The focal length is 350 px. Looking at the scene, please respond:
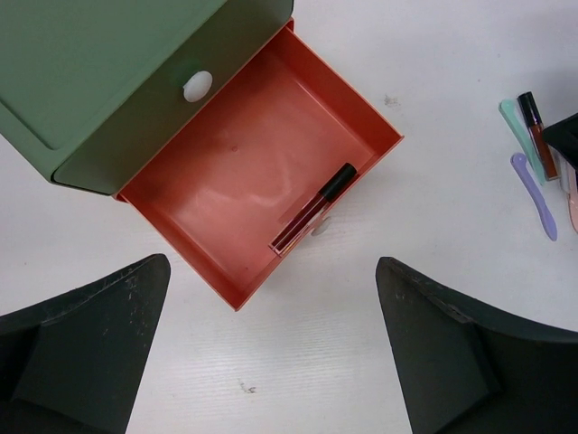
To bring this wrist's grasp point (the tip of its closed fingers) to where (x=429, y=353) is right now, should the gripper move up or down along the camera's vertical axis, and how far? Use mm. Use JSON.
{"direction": "down", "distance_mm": 19}

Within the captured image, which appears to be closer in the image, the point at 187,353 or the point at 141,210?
the point at 141,210

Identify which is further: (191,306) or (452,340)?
(191,306)

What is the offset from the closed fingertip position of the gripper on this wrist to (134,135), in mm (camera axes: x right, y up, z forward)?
(-83, 68, 57)

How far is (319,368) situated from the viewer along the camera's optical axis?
0.38m

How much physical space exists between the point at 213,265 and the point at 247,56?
17.2 cm

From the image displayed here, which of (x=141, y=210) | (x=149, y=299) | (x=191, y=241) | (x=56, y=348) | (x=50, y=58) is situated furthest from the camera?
(x=191, y=241)

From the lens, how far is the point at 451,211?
1.283ft

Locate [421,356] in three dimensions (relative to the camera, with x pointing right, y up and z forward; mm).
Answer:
(39, -39, 102)

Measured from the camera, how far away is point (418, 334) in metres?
0.10

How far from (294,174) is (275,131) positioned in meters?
0.04

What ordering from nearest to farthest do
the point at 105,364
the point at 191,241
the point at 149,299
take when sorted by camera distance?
the point at 105,364 < the point at 149,299 < the point at 191,241

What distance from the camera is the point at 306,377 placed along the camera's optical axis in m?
0.38

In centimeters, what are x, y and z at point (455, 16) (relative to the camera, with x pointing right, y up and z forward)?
(19.9, 24.1, 40.8)

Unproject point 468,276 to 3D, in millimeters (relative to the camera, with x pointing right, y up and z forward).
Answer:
(201, -59, 386)

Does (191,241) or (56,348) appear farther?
(191,241)

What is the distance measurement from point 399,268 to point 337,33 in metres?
0.37

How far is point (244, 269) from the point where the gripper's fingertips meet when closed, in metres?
0.17

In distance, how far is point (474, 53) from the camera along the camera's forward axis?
405mm

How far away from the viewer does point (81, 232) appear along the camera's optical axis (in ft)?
1.28

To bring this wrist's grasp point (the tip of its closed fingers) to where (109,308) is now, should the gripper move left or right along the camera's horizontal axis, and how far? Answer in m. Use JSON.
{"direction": "left", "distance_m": 0.045}

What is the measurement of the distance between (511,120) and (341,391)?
35.4 cm

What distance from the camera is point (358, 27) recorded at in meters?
0.41

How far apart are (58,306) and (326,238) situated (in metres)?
0.32

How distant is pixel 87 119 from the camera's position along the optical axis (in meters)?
0.18

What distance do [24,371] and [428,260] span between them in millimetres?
381

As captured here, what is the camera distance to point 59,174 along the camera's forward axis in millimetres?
179
